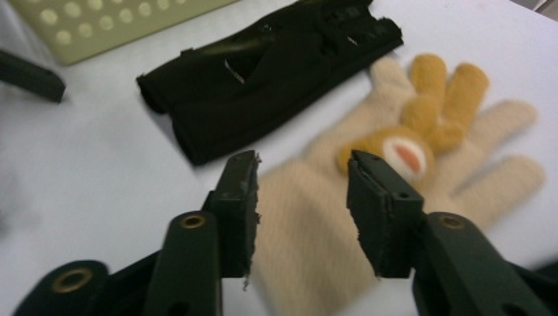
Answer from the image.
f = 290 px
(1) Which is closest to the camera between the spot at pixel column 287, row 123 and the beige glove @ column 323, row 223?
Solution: beige glove @ column 323, row 223
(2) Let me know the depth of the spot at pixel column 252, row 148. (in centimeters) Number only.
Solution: 17.8
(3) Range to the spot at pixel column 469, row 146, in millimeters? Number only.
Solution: 159
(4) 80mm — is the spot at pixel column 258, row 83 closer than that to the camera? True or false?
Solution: false
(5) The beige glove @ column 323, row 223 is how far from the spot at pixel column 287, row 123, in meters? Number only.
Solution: 0.078
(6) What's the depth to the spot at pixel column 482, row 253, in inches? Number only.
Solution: 2.3
